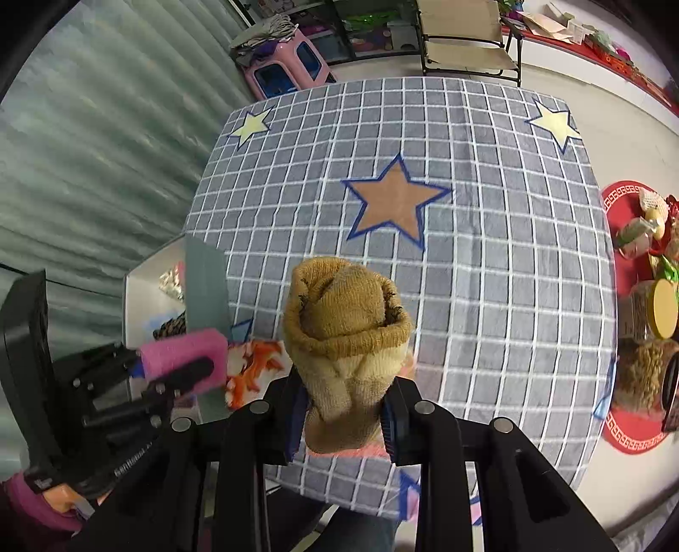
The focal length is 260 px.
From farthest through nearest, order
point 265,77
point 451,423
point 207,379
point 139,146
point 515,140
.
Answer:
point 265,77, point 139,146, point 515,140, point 207,379, point 451,423

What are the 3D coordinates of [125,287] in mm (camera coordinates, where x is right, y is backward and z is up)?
(-403, -365, 5)

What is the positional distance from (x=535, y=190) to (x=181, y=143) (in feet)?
3.58

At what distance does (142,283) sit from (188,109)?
79.9 cm

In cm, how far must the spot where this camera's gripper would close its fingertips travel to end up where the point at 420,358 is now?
19.0

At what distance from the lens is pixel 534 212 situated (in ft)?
0.90

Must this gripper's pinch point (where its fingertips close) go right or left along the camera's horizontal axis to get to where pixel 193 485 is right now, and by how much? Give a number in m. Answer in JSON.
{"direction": "left", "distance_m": 0.042}

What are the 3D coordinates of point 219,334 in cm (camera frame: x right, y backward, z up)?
(-9.8, -19.2, -3.5)

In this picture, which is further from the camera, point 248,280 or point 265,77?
point 265,77

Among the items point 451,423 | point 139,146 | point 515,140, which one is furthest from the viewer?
point 139,146

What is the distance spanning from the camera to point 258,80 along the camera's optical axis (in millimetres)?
959

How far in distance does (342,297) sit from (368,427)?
5.6 centimetres

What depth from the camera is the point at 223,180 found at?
1.491 ft

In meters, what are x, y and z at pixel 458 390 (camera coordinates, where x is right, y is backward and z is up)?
(0.137, -0.269, -0.118)

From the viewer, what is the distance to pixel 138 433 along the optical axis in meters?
0.10

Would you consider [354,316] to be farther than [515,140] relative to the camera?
No

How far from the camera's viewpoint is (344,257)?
1.134ft

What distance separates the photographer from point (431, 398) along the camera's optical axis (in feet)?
0.90

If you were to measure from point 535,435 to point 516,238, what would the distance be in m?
0.26

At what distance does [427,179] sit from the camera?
0.33 m

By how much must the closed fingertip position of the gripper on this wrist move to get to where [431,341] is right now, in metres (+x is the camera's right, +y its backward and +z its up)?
(0.104, -0.161, -0.023)

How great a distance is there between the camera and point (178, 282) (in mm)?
378

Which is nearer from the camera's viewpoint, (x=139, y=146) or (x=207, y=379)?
(x=207, y=379)

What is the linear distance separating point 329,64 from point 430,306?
163.3 centimetres

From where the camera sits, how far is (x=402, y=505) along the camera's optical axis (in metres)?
0.24

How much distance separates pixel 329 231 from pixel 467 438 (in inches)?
12.83

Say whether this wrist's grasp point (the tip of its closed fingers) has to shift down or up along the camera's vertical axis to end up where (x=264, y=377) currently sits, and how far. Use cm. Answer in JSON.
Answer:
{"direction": "down", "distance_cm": 6.3}
